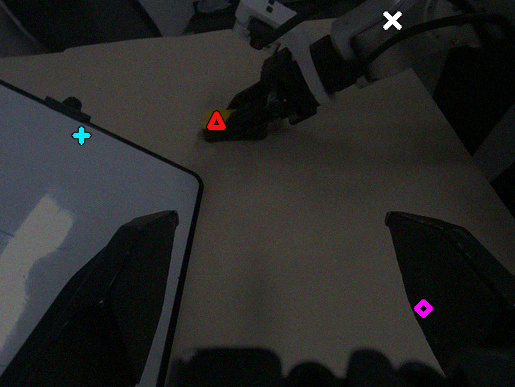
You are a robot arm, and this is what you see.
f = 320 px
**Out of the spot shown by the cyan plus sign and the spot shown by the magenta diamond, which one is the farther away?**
The spot shown by the cyan plus sign is deeper.

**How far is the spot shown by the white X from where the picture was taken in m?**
Somewhere near 0.233 meters.

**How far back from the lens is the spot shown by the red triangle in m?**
It's 0.325 meters away.

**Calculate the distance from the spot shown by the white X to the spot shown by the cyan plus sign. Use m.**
I get 0.249 meters.

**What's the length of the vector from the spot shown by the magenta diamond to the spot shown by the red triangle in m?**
0.278 meters

